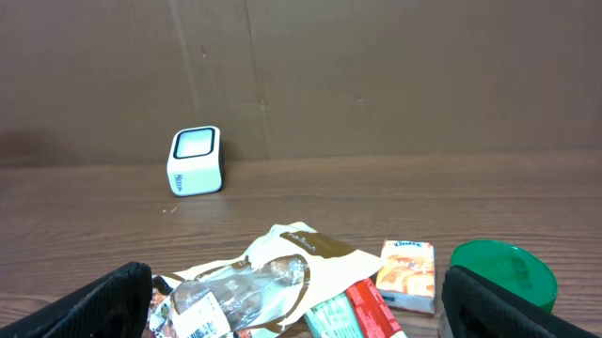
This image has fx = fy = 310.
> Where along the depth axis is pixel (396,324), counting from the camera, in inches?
9.6 inches
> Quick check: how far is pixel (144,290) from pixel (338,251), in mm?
268 millimetres
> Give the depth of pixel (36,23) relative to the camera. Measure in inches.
24.0 inches
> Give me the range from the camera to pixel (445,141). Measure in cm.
58.3 centimetres
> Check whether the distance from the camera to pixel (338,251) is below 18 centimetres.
no
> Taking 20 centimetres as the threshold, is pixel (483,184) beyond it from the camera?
yes
